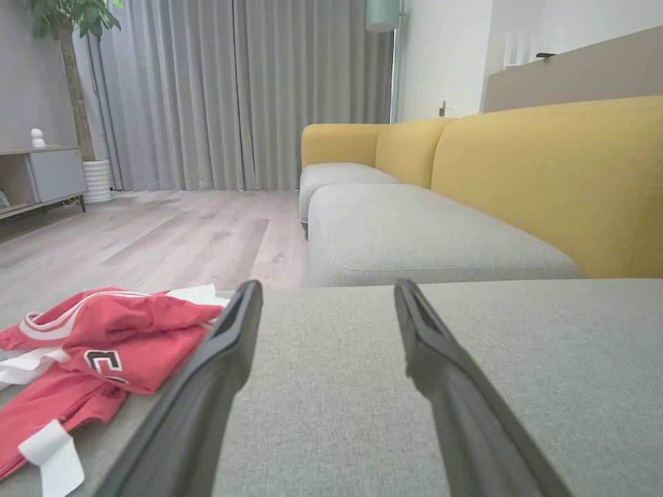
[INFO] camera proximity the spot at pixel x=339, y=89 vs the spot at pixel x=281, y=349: spot at pixel x=281, y=349
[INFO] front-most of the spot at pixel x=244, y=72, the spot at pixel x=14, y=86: spot at pixel x=14, y=86
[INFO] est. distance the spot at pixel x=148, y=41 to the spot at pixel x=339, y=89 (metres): 1.9
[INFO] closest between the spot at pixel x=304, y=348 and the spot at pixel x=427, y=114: spot at pixel x=304, y=348
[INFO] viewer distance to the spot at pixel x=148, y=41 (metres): 3.2
